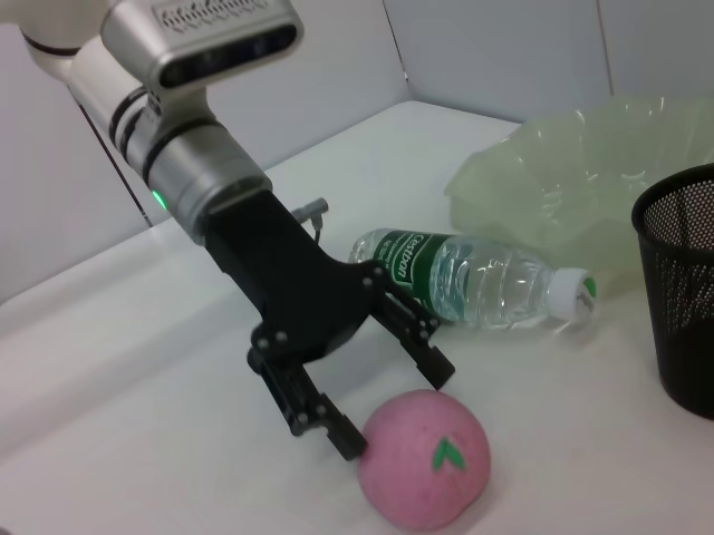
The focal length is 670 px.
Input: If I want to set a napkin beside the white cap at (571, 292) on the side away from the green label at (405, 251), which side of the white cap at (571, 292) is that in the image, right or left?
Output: right
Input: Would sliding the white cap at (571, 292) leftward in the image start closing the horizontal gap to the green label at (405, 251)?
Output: yes
